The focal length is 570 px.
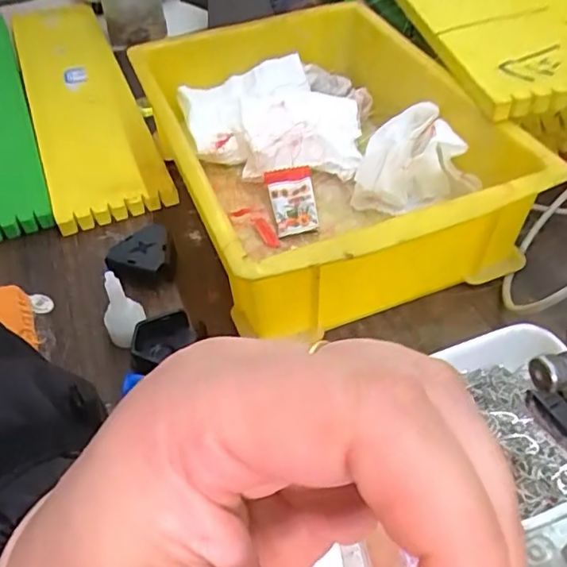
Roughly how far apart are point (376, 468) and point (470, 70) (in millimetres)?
305

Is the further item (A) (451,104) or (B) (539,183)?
(A) (451,104)

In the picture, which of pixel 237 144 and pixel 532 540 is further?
pixel 237 144

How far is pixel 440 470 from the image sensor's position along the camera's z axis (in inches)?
3.40

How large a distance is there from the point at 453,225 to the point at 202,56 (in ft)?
0.80

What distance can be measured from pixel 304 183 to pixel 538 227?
0.15m

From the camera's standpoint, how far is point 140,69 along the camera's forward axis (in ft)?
1.28

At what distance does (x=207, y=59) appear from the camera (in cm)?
42.1

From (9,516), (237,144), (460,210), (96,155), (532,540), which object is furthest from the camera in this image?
(96,155)

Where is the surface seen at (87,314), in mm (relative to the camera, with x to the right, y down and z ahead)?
(-115, 18, 335)

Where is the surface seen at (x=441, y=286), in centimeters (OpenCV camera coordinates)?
(9.0, 0.2, 32.4)

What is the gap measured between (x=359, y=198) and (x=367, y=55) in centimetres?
13.8

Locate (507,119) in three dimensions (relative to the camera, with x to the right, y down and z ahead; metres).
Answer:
(0.125, -0.091, 0.317)

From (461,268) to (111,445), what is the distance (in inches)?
9.67

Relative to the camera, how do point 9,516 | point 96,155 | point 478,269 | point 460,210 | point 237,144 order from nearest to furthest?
point 9,516 → point 460,210 → point 478,269 → point 237,144 → point 96,155

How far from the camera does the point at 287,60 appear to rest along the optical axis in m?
0.45

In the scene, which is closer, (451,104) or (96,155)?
(451,104)

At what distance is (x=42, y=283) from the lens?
1.204 ft

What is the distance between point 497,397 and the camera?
26.6 centimetres

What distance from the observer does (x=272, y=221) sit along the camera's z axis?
0.36m

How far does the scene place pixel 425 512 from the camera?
8.5 cm

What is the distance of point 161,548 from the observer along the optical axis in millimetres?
107

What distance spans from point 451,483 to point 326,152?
1.072 feet
